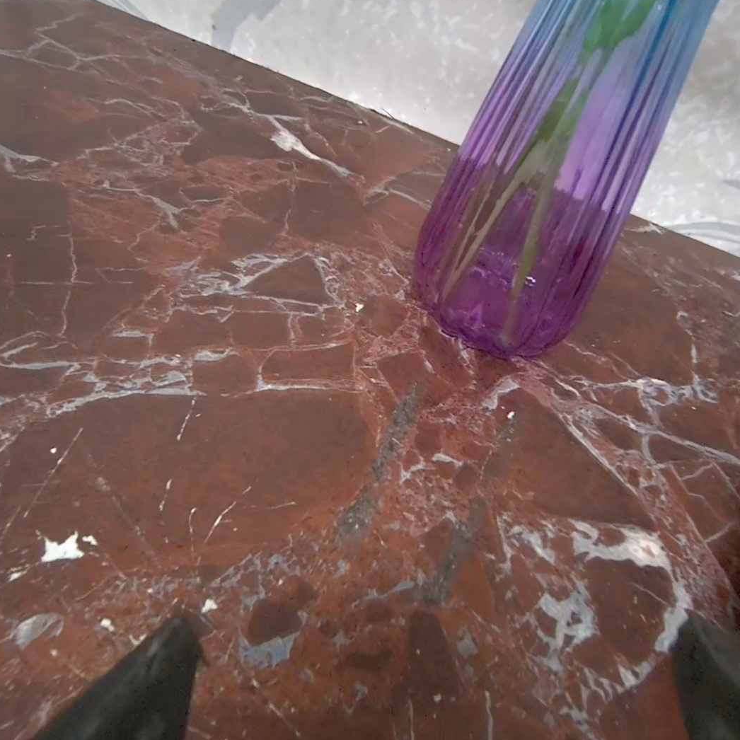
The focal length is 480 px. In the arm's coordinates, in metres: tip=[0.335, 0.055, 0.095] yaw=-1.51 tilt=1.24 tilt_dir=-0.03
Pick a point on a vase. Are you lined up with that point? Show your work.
Vase: pixel (547, 172)
Going straight down, the gripper lands at: (351, 725)
Error right in the image ≈ 0.055 m
Error up in the image ≈ 0.183 m
Image right, in the arm's axes = (cos(yaw), sin(yaw)) = (cos(-1.51), sin(-1.51)) = (0.061, -0.998)
Image up, in the arm's axes = (-sin(yaw), cos(yaw)) = (0.998, 0.061)
Move = error right * image right + error up * image up = 0.055 * (0.061, -0.998) + 0.183 * (0.998, 0.061) = (0.186, -0.044) m
Target = tip + move = (0.335, 0.055) + (0.186, -0.044) = (0.521, 0.011) m
Length of the move = sqrt(0.186^2 + (-0.044)^2) = 0.191 m
Lined up (within 0.02 m)? 0.191 >= 0.02, so no
